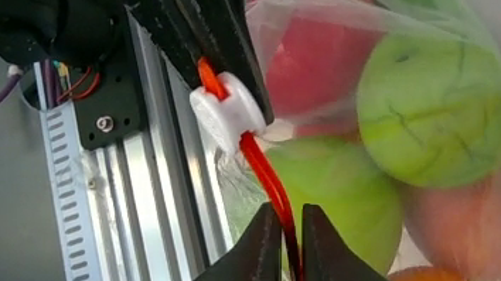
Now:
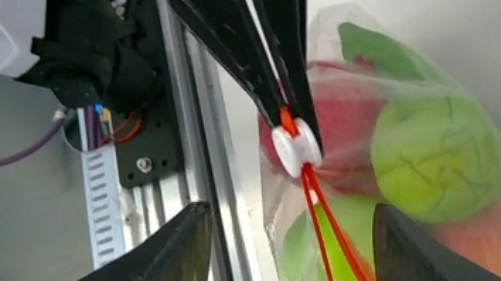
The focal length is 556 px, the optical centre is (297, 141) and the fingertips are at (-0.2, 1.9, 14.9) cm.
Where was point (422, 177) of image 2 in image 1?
[412, 135]
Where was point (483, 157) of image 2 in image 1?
[489, 120]
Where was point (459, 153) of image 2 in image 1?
[461, 113]
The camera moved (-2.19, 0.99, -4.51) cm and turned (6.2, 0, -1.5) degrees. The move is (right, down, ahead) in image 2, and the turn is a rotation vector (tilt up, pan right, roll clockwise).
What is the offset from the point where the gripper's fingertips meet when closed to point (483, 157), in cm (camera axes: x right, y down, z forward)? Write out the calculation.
In image 1: (489, 120)
Lens distortion: small
Without the rotation = (489, 120) rotated by (-6.2, 0, 1.5) degrees = (489, 185)
Shift in y = 185 - 157 = 28 px
Pixels from centre = 185 - 141 = 44 px
Depth = (focal length * move down - pixels from centre * move ahead) / shift = (556 * 0.99 - 44 * (-4.51)) / 28 = (550.44 - (-198.44)) / 28 = 748.88 / 28 = 26.7 cm
Right of the camera = (x - centre x) * depth / focal length = (483 - 297) * 26.7 / 556 = 8.9 cm
Down from the camera = (y - centre y) * depth / focal length = (157 - 141) * 26.7 / 556 = 0.8 cm
From the fingertips = (right, down, depth) - fingertips = (8.9, 0.8, 26.7) - (-0.2, 1.9, 14.9) = (9.1, -1.1, 11.8) cm
Between the fingers? no
